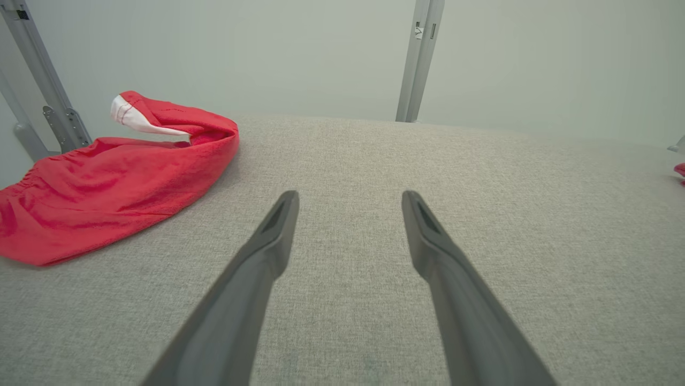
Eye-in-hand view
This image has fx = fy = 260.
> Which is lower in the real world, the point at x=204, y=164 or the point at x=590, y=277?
point at x=590, y=277
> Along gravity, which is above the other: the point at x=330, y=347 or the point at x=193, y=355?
point at x=193, y=355
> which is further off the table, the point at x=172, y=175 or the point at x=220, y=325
point at x=220, y=325
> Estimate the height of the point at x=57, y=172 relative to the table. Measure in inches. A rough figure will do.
1
